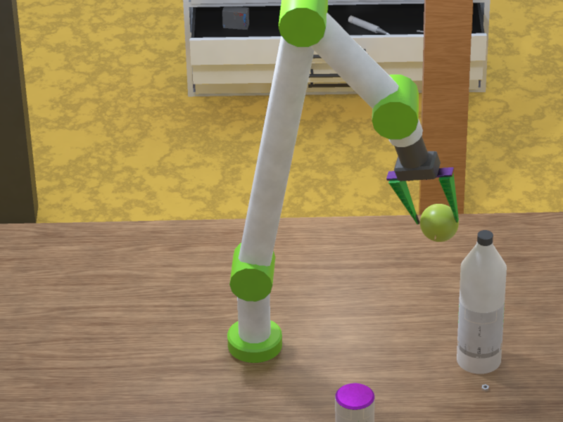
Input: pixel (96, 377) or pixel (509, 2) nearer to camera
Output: pixel (96, 377)
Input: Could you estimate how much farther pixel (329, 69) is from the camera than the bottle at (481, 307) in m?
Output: 1.87
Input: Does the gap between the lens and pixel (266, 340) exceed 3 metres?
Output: Yep
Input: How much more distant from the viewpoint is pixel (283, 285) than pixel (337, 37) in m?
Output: 0.63
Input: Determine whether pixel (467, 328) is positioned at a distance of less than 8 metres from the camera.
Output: Yep
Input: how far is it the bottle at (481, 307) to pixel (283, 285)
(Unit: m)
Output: 0.51
